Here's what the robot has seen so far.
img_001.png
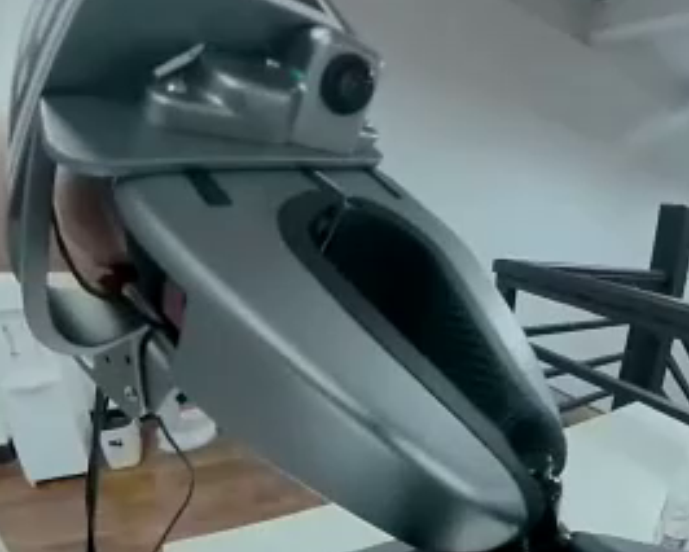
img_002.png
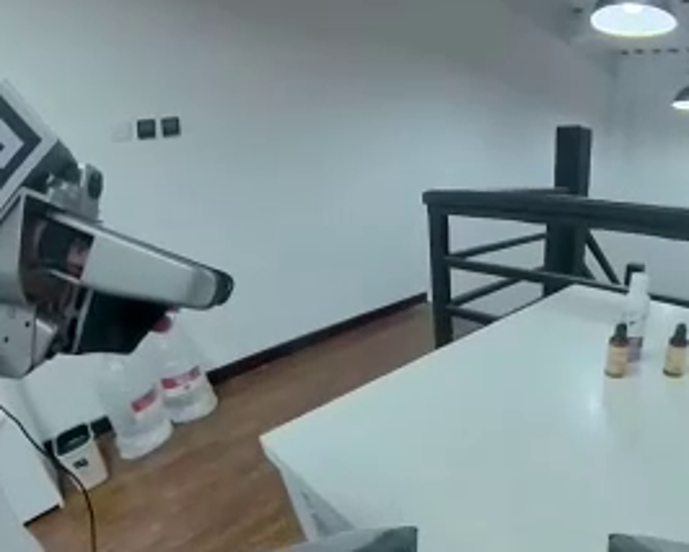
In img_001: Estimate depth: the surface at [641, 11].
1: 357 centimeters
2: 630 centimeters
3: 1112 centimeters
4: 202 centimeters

4

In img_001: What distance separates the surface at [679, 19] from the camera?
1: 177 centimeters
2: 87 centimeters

1

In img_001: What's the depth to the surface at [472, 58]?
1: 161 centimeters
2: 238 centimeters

2

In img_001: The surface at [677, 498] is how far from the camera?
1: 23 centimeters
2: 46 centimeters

1

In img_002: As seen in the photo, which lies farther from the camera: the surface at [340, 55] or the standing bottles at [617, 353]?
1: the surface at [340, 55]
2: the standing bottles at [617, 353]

1

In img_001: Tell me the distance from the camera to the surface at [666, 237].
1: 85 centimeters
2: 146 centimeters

2

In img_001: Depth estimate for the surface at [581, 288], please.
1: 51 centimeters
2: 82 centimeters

2

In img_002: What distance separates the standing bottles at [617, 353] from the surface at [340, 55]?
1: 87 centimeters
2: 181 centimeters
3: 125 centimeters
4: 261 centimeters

4

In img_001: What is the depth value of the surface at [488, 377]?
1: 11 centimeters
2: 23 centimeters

1

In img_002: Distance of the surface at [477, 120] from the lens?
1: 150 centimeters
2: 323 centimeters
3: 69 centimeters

2

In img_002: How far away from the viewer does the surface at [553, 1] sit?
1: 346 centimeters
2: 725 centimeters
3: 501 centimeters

1

